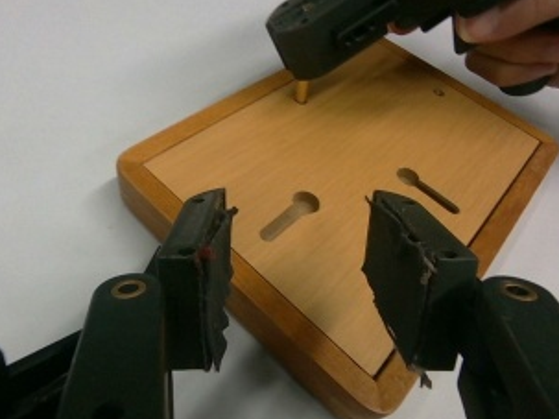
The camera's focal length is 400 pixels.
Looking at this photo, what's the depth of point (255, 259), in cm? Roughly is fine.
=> 13 cm
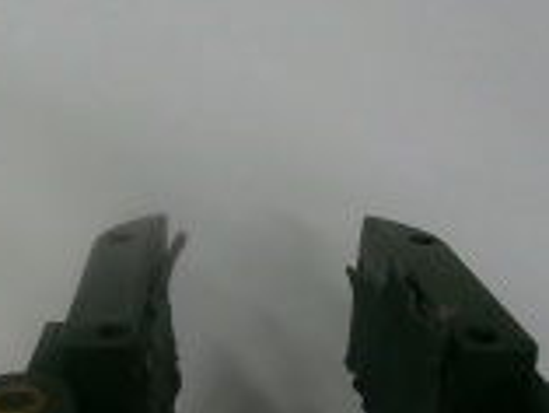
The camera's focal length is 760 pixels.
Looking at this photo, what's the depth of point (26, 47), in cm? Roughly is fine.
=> 15 cm
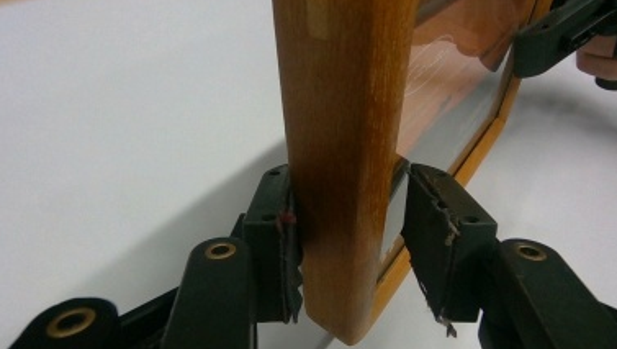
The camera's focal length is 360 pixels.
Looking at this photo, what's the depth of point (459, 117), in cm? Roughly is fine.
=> 14 cm
